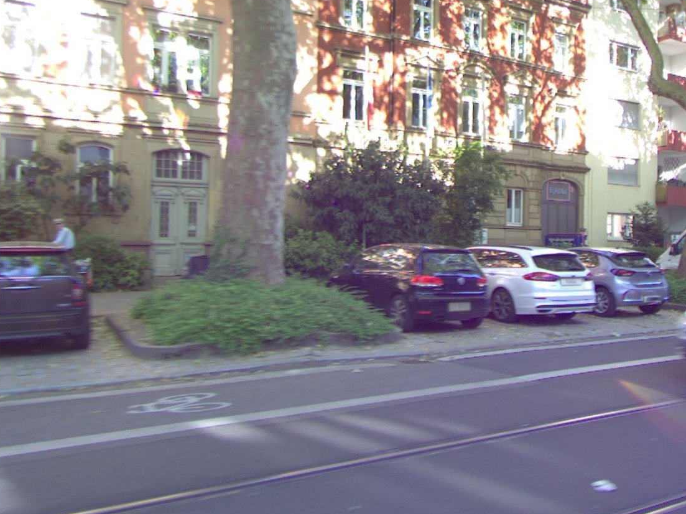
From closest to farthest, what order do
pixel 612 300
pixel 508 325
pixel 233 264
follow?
pixel 233 264 → pixel 508 325 → pixel 612 300

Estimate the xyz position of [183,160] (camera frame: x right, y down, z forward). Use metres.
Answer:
(-5.10, -3.00, 19.89)

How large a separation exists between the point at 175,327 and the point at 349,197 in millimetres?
12275

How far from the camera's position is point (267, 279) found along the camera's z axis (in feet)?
32.4

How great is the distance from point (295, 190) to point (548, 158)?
13158 millimetres

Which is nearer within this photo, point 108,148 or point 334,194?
point 108,148

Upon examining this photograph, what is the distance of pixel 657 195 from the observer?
3050 centimetres

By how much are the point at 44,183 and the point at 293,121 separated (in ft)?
27.1

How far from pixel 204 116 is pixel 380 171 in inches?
232

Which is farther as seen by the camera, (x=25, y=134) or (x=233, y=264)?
(x=25, y=134)

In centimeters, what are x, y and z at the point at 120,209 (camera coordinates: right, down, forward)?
(-667, -141, 1891)

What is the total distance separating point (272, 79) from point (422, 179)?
36.1 ft

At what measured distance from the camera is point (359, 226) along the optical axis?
20483 millimetres

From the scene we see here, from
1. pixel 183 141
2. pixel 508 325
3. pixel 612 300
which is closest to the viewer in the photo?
pixel 508 325

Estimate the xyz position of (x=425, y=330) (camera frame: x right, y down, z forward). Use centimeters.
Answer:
(139, 118, 1028)

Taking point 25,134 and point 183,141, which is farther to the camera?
point 183,141

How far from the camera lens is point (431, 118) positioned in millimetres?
24294

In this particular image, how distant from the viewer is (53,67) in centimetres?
1799

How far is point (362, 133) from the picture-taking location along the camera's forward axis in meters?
20.2

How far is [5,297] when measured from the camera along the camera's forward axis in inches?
318

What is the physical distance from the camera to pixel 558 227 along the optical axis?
1111 inches

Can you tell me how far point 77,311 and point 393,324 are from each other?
4541mm

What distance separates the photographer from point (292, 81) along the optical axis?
9903 mm
